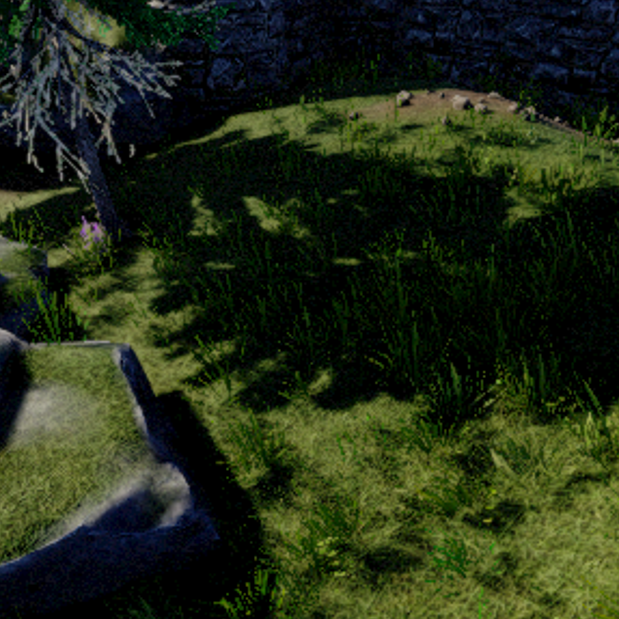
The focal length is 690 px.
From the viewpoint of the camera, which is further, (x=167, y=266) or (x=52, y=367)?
(x=167, y=266)

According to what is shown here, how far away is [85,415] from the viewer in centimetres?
696

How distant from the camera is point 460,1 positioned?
17.7m

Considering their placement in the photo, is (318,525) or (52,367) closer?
(318,525)

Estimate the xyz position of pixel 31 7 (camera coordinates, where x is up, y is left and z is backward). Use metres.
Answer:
(4.57, 4.29, -11.20)

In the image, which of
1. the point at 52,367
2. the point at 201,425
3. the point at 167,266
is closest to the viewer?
the point at 52,367

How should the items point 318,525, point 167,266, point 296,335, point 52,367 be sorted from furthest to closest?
point 167,266, point 296,335, point 52,367, point 318,525

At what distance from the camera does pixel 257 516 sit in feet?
23.2

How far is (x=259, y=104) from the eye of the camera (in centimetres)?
1653

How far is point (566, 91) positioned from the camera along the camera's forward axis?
16832 millimetres

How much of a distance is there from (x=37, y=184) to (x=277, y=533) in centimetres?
1227

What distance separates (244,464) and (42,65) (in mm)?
12540

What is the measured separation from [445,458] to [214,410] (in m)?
2.98

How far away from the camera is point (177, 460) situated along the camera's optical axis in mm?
7461

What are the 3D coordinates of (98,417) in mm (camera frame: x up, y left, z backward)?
(-1129, 2144, -6930)

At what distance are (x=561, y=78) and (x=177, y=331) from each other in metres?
11.8

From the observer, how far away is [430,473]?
6.89m

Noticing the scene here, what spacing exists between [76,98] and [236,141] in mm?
4310

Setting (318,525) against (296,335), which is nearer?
(318,525)

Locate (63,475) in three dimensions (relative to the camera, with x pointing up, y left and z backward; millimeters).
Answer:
(-1569, 2280, -6280)

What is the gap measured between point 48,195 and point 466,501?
1228 cm

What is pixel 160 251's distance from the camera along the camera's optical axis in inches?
464

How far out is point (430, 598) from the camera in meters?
5.82
